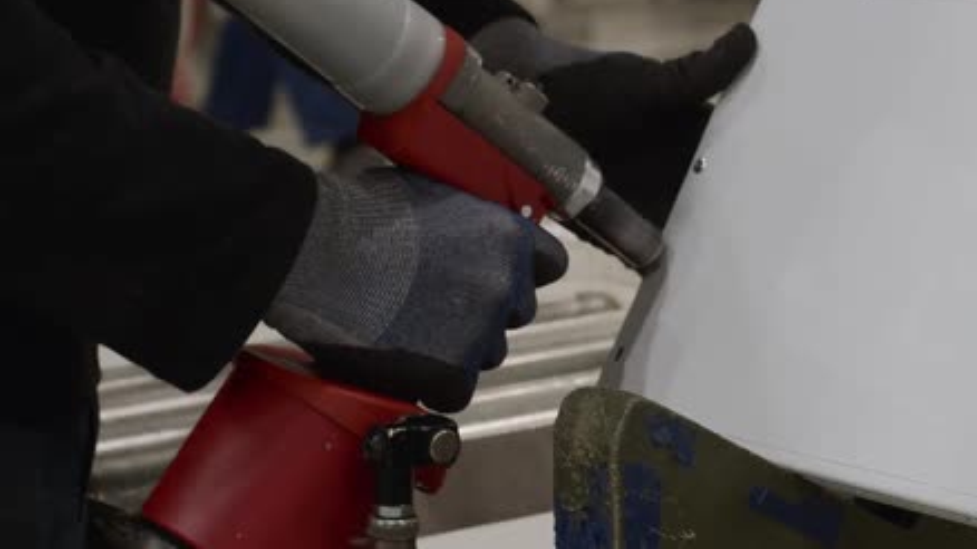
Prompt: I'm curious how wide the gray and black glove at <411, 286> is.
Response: 0.11 m

